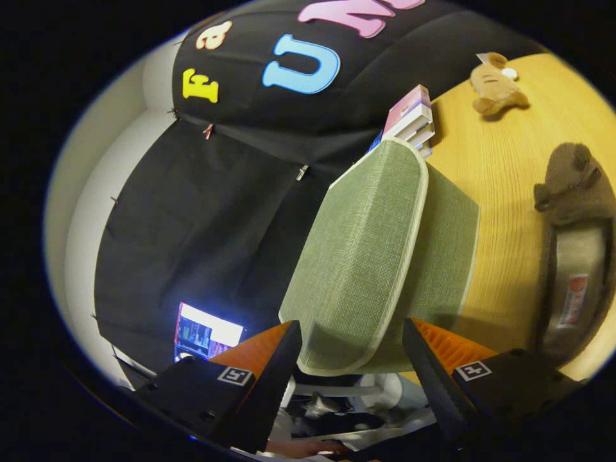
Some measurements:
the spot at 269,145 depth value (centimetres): 108.2
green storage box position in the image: 380,256
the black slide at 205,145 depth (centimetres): Not in view.
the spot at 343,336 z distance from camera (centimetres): 14.0
